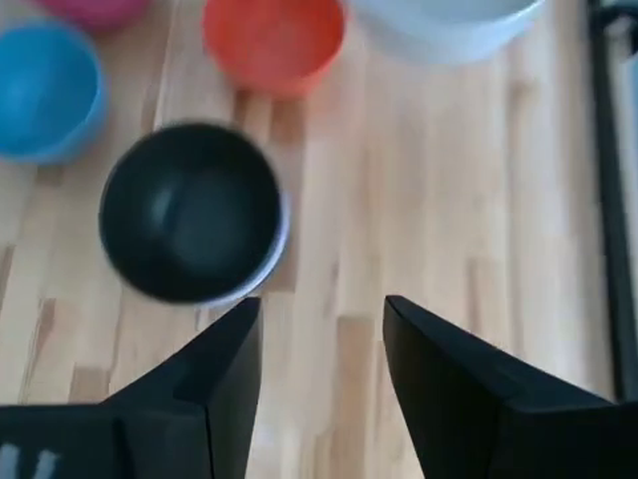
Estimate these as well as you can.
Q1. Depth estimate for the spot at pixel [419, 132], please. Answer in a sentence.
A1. It's roughly 50.2cm from the lens.

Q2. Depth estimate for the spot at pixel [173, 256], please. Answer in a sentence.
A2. It's roughly 40.4cm from the lens.

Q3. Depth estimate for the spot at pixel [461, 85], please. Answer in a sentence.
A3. It's roughly 51.8cm from the lens.

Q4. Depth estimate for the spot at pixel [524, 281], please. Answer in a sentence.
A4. It's roughly 47.1cm from the lens.

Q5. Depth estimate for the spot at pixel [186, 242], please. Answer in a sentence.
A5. It's roughly 41.2cm from the lens.

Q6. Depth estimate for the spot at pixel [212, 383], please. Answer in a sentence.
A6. It's roughly 6.2cm from the lens.

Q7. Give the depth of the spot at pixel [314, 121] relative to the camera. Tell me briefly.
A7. 49.8cm or so.

